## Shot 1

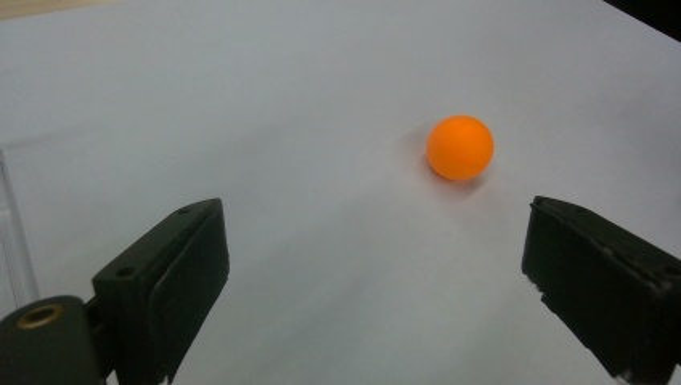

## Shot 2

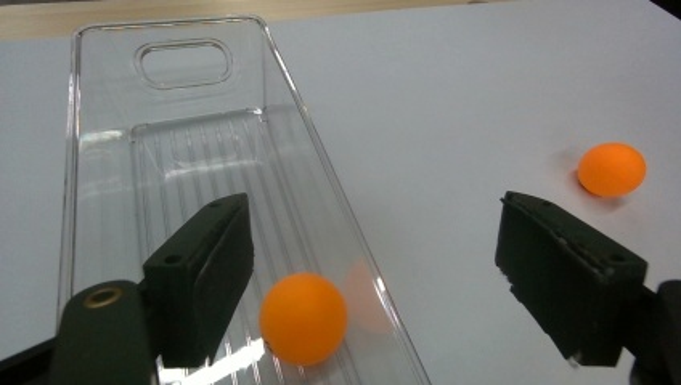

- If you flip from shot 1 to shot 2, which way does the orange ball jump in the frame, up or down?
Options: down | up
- down
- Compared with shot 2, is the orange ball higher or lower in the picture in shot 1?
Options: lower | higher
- higher
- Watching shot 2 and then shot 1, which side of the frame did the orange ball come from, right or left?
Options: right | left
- left
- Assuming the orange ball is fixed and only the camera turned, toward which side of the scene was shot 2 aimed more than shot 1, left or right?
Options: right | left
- right
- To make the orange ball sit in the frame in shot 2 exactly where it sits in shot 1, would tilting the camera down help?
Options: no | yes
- yes
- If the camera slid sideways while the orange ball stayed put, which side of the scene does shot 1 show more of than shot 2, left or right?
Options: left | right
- left
